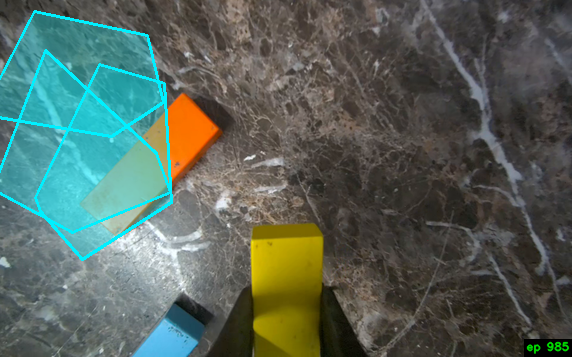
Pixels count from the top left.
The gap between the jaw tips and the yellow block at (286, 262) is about 0.025 meters.
